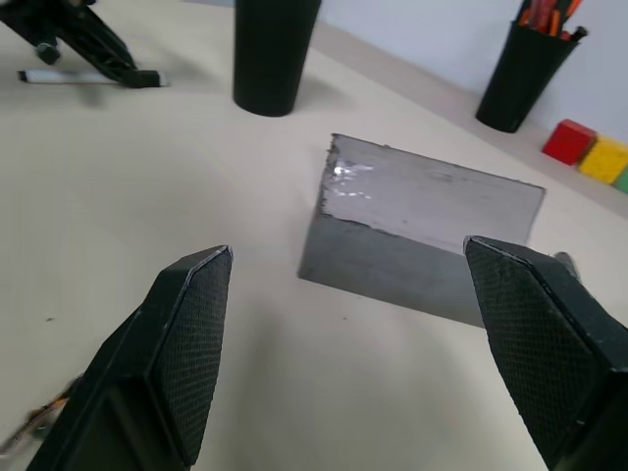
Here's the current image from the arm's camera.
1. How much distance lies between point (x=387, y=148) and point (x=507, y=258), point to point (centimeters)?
Roughly 18.7 cm.
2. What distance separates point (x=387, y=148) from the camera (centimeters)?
25.6 cm, roughly.
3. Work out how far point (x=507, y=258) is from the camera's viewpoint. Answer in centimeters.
I'd say 8.0 cm.
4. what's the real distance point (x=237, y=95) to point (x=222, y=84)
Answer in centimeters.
That's roughly 4.6 cm.
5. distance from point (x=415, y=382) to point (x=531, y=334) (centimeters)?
I'd say 9.7 cm.
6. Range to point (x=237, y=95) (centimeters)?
That's 34.6 cm.
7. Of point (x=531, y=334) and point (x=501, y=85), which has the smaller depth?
Point (x=531, y=334), by the look of it.
